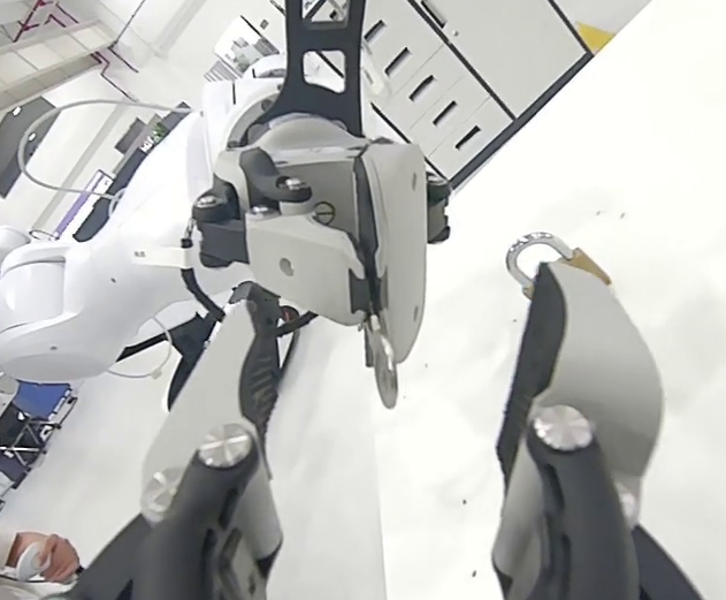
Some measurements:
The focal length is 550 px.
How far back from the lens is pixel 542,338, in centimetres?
9.8 centimetres.
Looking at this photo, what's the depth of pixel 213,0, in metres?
5.442 metres.
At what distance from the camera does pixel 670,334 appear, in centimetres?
28.2 centimetres.
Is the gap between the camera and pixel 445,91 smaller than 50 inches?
No.
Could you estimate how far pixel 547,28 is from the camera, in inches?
81.2 inches.
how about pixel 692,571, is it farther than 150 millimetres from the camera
Yes.
